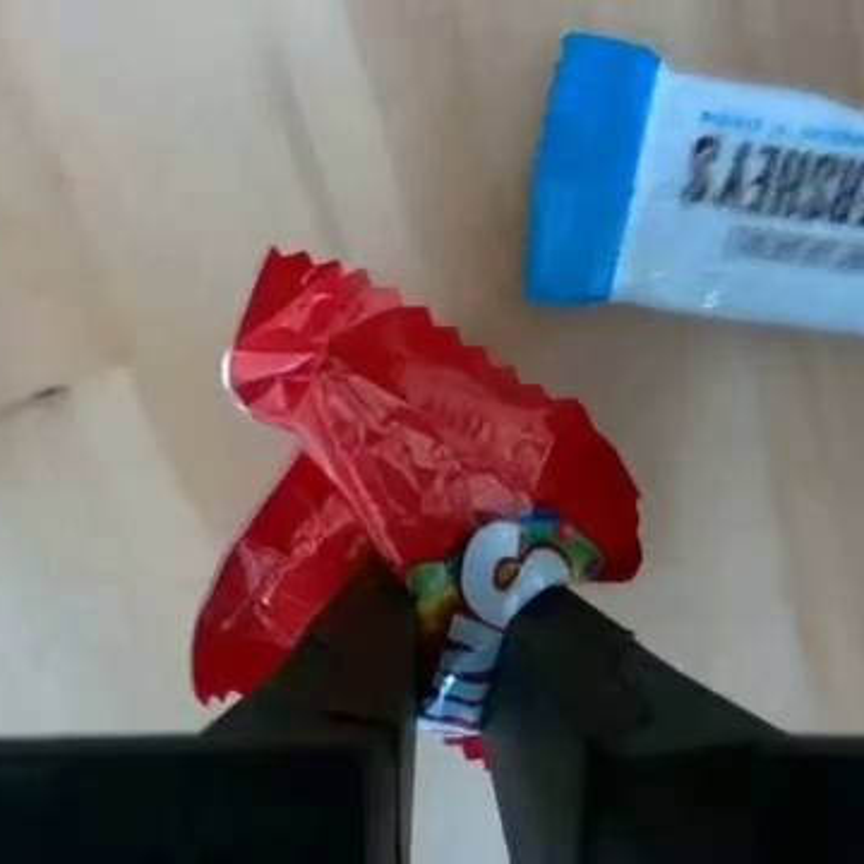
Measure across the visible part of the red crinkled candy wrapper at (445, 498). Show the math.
Actual size: about 4.5 cm
Edge pixels: (283, 480), (638, 520)
Apparent size = sqrt((638 - 283)^2 + (520 - 480)^2) = 357 px
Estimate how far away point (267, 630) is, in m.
0.108
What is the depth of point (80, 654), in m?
0.131
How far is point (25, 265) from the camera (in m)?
0.109
